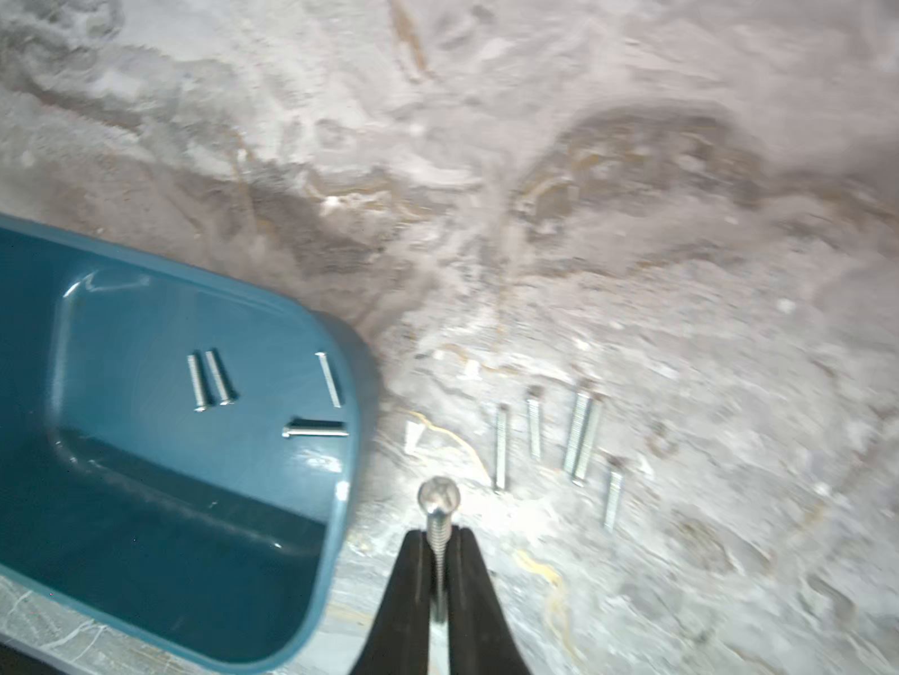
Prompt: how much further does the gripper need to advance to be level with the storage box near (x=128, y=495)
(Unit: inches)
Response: roughly 4.4 in

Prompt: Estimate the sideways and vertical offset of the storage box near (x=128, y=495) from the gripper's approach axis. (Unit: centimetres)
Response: 20.7 cm to the left; 10.8 cm down

